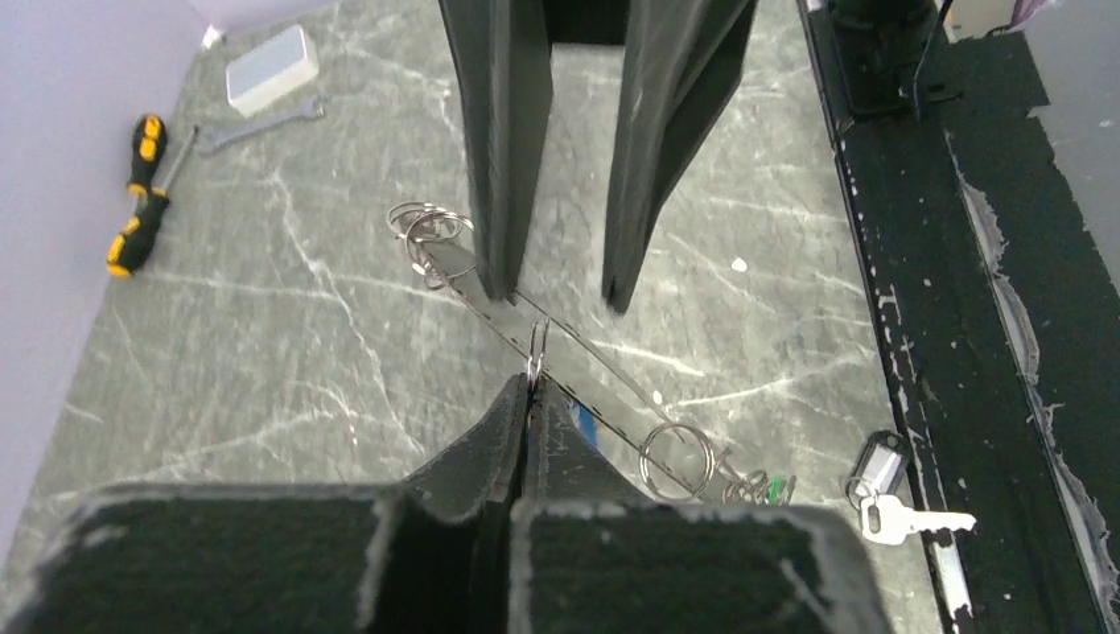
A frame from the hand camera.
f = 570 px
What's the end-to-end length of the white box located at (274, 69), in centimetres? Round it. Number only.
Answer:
11
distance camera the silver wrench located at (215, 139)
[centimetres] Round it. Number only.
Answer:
64
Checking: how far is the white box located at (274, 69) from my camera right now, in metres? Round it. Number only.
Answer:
0.63
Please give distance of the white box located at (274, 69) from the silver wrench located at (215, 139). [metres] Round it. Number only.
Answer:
0.10
